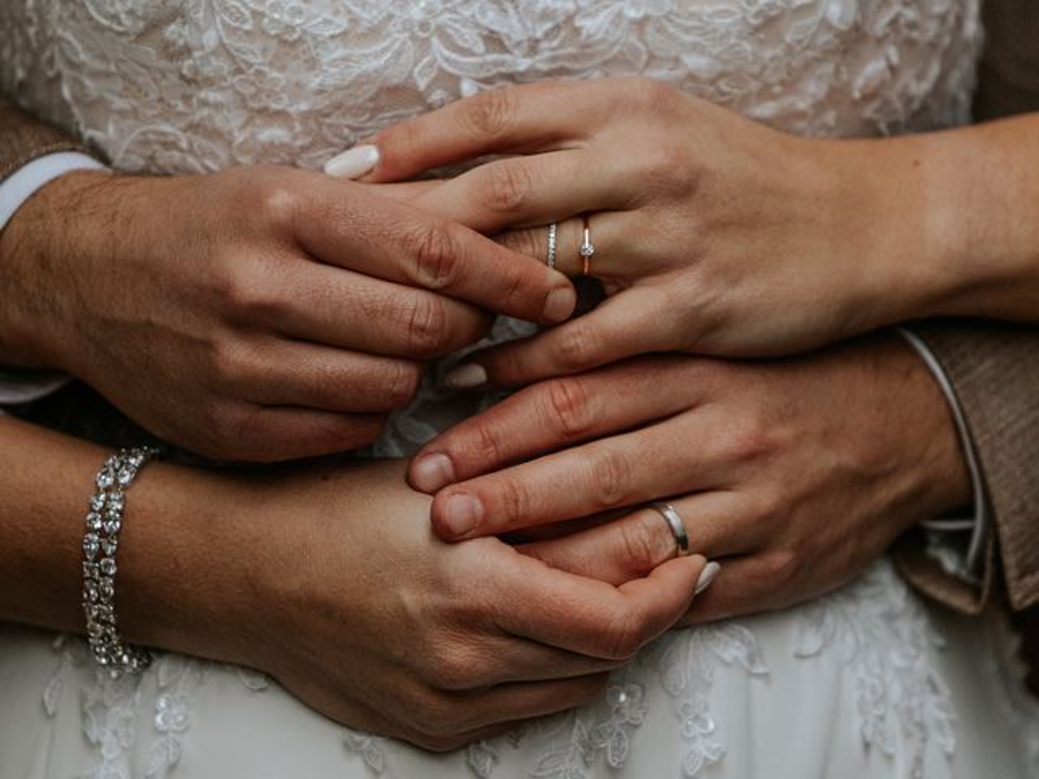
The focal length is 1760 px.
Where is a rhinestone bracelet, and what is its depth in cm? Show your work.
Pixel: (106, 562)
Edges: (106, 667), (112, 455)
Span in the image = √((112 - 106)² + (667 - 455)²) = 212 px
Physical span ≈ 6.5 cm
Depth = focal length · physical span / span in the image = 1760 · 6.5 / 212 = 54.0 cm
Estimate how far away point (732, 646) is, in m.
0.562
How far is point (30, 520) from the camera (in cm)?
53.4
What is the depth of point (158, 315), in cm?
51.0
